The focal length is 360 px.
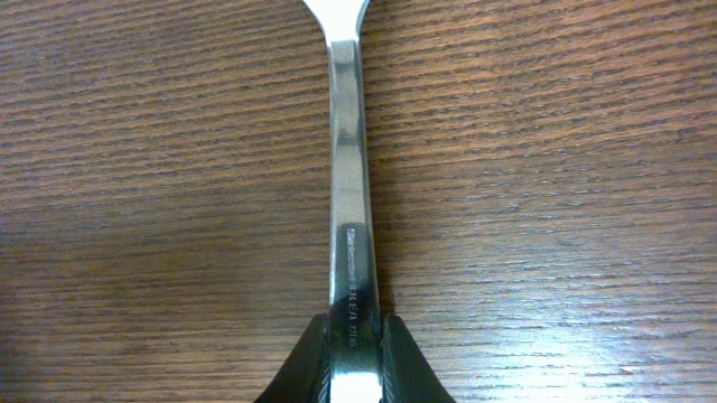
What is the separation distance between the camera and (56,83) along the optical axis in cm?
9.6

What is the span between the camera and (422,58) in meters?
0.09

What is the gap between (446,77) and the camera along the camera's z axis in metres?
0.09

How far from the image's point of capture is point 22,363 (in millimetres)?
112

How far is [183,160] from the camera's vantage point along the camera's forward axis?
95mm

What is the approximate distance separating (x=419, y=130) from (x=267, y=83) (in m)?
0.04

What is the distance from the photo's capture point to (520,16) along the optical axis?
8.1 cm

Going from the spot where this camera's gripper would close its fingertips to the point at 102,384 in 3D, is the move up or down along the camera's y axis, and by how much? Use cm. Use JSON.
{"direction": "down", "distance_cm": 2.2}

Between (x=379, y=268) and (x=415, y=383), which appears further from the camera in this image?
(x=379, y=268)

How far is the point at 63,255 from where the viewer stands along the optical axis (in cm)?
10.4

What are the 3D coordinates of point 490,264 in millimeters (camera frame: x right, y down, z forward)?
(34, 16, 91)

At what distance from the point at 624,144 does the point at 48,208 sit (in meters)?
0.15

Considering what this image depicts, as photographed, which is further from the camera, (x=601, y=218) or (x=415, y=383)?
(x=601, y=218)

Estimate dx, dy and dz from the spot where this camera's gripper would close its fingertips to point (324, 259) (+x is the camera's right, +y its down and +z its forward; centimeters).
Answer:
(-0.8, -1.9, 0.0)

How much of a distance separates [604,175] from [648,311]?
3.6 centimetres

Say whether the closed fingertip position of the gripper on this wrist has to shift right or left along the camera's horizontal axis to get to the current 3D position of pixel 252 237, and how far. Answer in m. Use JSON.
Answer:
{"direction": "left", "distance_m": 0.027}

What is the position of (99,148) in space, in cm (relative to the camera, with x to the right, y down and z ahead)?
(-6.9, -1.4, 9.7)

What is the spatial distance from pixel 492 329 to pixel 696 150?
6.2 centimetres

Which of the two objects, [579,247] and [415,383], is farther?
[579,247]

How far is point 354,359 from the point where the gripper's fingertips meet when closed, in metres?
0.01

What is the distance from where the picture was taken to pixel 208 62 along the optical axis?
0.297 feet

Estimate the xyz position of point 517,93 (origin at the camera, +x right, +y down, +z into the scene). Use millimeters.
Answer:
(37, -25, 84)

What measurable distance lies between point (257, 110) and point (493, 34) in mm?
59

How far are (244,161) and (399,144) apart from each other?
0.130ft

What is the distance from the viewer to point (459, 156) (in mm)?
87
